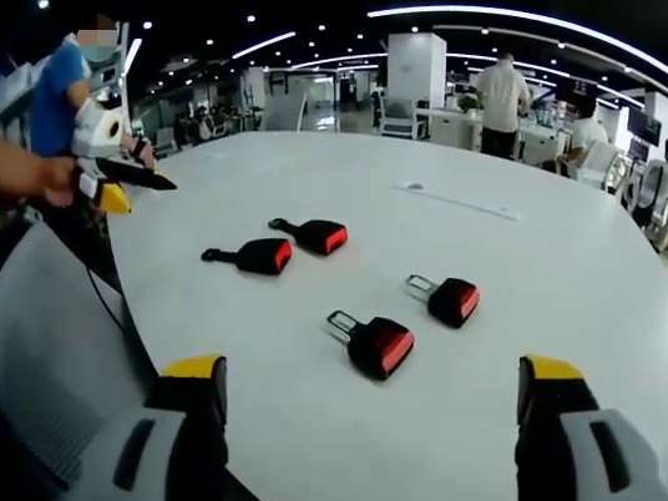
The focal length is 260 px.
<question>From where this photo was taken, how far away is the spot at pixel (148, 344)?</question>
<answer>0.25 metres</answer>
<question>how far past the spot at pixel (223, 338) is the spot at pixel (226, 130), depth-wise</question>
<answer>4.92 metres</answer>
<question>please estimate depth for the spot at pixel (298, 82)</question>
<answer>5.62 metres</answer>
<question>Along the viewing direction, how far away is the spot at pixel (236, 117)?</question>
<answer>5.25 metres</answer>
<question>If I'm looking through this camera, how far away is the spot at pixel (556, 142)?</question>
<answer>1.79 metres</answer>
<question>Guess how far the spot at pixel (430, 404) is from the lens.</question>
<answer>0.19 metres</answer>
